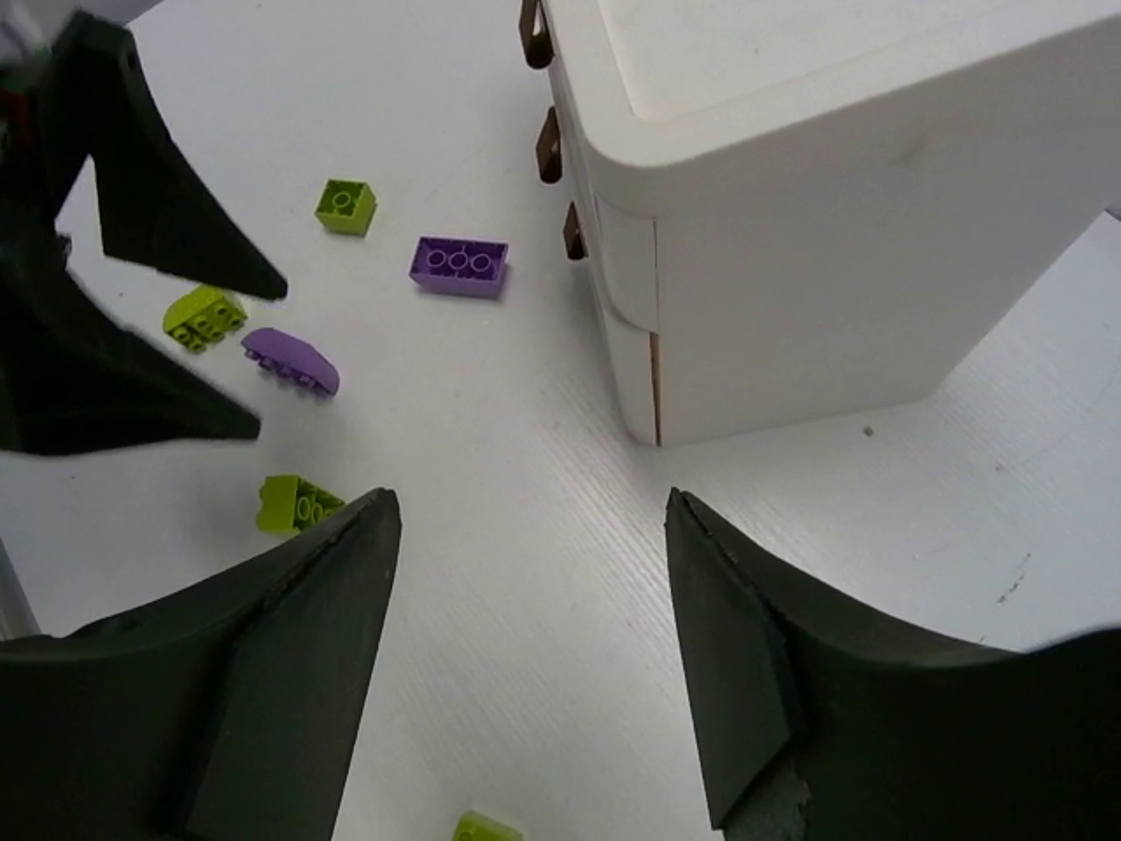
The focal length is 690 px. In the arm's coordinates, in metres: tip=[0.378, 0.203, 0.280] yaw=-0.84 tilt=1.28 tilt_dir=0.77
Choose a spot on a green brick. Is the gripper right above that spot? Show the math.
Green brick: pixel (347, 202)
Going straight down, the gripper lands at: (607, 636)
Error right in the picture ≈ -0.181 m
Error up in the picture ≈ 0.300 m
Picture right, in the arm's axes = (cos(yaw), sin(yaw)) = (cos(-0.84), sin(-0.84)) = (0.667, -0.745)
Picture up, in the arm's axes = (-sin(yaw), cos(yaw)) = (0.745, 0.667)
Move = error right * picture right + error up * picture up = -0.181 * (0.667, -0.745) + 0.300 * (0.745, 0.667) = (0.103, 0.335) m
Target = tip + move = (0.378, 0.203) + (0.103, 0.335) = (0.481, 0.538) m
Distance to move = sqrt(0.103^2 + 0.335^2) = 0.350 m
Lined up (within 0.02 m)? 0.350 >= 0.02, so no
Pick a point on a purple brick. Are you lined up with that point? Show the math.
Purple brick: pixel (449, 267)
Going straight down, the gripper lands at: (607, 636)
Error right in the picture ≈ -0.102 m
Error up in the picture ≈ 0.242 m
Picture right, in the arm's axes = (cos(yaw), sin(yaw)) = (cos(-0.84), sin(-0.84)) = (0.667, -0.745)
Picture up, in the arm's axes = (-sin(yaw), cos(yaw)) = (0.745, 0.667)
Move = error right * picture right + error up * picture up = -0.102 * (0.667, -0.745) + 0.242 * (0.745, 0.667) = (0.112, 0.237) m
Target = tip + move = (0.378, 0.203) + (0.112, 0.237) = (0.490, 0.440) m
Distance to move = sqrt(0.112^2 + 0.237^2) = 0.262 m
Lined up (within 0.02 m)? 0.262 >= 0.02, so no
